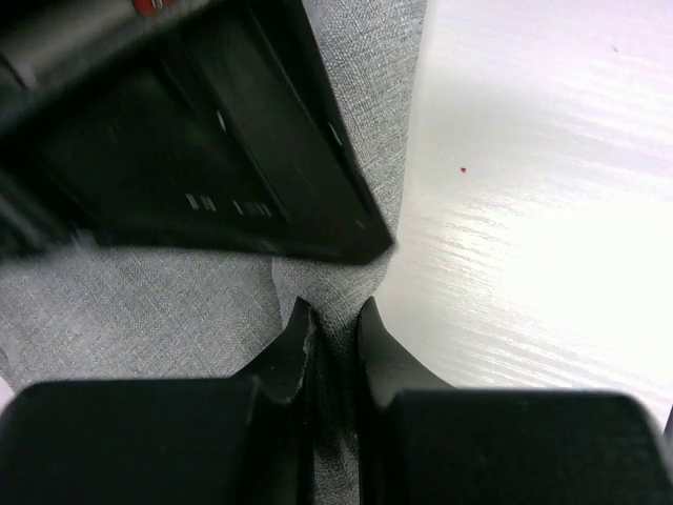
To line up with the cloth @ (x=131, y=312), the gripper must shift left.
